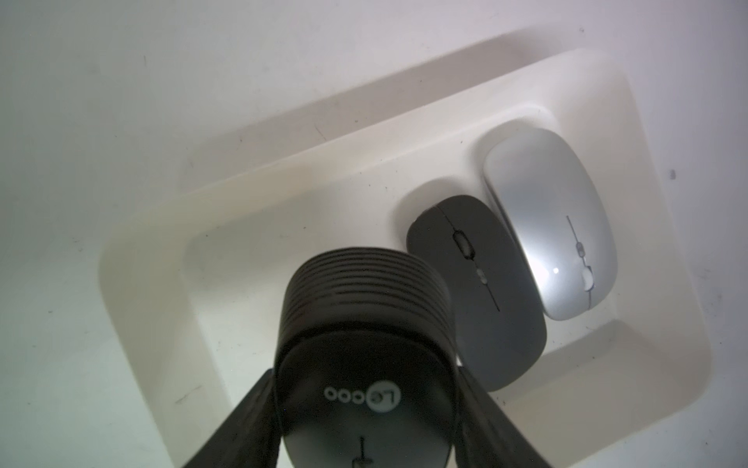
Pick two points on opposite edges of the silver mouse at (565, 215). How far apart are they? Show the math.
True span ≈ 6.0 cm
Edges: (514, 239), (600, 200)
Span in pixels = sqrt((600 - 514)^2 + (239 - 200)^2) = 94 px
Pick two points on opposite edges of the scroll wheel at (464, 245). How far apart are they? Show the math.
True span ≈ 1.7 cm
Edges: (455, 231), (472, 258)
Span in pixels = sqrt((472 - 455)^2 + (258 - 231)^2) = 32 px
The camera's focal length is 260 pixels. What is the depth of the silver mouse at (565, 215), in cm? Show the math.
Distance = focal length * true span / span in pixels = 260 * 6.0 / 94 = 16.6 cm
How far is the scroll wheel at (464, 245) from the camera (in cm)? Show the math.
Distance = focal length * true span / span in pixels = 260 * 1.7 / 32 = 13.8 cm
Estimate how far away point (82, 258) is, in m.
0.148
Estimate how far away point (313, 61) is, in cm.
16.0
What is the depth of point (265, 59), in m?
0.158
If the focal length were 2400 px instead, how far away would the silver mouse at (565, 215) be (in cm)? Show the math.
Distance = focal length * true span / span in pixels = 2400 * 6.0 / 94 = 153.2 cm
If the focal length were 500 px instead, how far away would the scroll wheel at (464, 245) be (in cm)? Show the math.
Distance = focal length * true span / span in pixels = 500 * 1.7 / 32 = 26.6 cm
